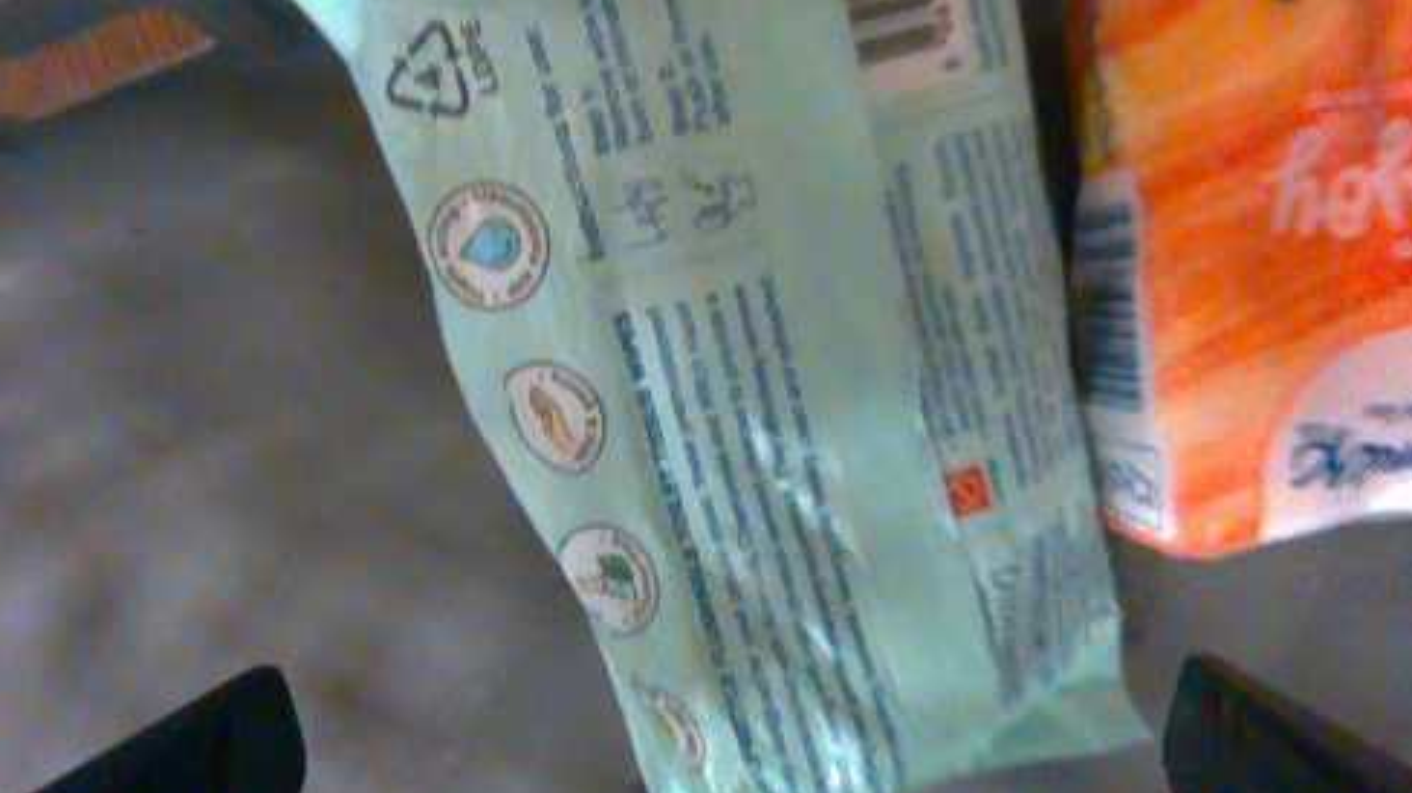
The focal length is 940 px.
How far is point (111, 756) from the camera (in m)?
0.072
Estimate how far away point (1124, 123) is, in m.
0.105
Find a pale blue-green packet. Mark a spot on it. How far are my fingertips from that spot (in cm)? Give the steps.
Where the fingertips would meet: at (731, 714), depth ≈ 9.5 cm
Pale blue-green packet: at (695, 79), depth ≈ 9.0 cm
Ahead = object depth − fingertip depth = 9.0 − 9.5 = -0.5 cm
Right of the fingertips ≈ -0.3 cm
Down from the fingertips ≈ -6.3 cm
Straight-line distance = √(ahead² + right² + down²) = √((-0.5)² + (-0.3)² + (-6.3)²) = 6.3 cm
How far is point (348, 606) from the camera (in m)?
0.135
